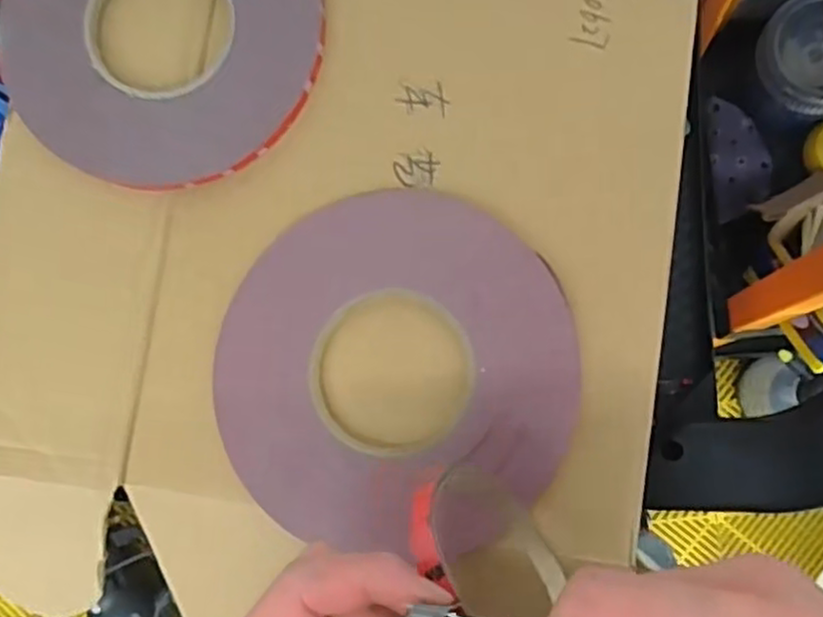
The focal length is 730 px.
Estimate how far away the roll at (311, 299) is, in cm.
35.8
